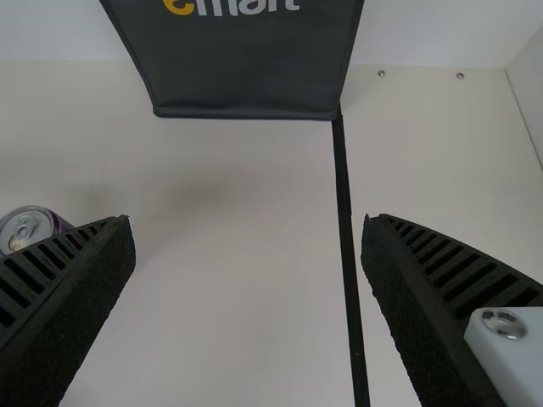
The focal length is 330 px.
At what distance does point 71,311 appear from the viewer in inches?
3.03

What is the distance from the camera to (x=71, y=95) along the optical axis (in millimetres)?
560

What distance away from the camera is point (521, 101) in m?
0.551

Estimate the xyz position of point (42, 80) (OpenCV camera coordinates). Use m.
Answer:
(-0.399, -0.212, 0.573)

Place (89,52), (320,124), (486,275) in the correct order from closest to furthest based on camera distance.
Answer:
(486,275) → (320,124) → (89,52)

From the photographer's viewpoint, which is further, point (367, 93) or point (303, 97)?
point (367, 93)

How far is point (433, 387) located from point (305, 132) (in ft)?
1.596

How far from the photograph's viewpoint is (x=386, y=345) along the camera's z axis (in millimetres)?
400

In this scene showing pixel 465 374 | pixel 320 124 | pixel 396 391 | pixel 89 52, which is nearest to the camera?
pixel 465 374

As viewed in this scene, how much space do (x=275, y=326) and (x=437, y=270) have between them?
13.96 inches

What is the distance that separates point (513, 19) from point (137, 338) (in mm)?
709

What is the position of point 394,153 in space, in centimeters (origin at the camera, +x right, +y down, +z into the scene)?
(18.9, -7.8, 51.6)

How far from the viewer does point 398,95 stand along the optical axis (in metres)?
0.564

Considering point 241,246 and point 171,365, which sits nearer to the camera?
point 171,365

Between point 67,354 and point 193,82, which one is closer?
point 67,354

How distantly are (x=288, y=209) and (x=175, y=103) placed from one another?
0.245 metres

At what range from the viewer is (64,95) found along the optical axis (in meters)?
0.560

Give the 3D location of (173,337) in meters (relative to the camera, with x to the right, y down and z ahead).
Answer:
(-0.120, 0.163, 0.403)

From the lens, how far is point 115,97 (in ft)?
1.830

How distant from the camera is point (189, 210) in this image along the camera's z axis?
1.552 feet

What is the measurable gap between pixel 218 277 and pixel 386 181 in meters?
0.278

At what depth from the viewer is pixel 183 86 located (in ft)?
1.608

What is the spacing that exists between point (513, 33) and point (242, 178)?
496mm
